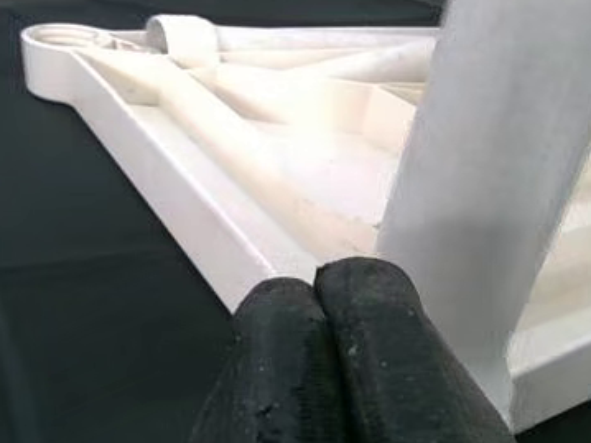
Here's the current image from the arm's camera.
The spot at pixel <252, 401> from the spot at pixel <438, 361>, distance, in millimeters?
19 mm
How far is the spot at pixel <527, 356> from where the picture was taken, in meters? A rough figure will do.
0.19 m
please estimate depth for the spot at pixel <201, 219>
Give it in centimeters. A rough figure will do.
26 cm
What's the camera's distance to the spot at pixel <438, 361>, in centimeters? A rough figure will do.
7 cm
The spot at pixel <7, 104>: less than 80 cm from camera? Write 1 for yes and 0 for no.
1
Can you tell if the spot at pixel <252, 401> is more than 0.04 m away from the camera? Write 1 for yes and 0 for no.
1
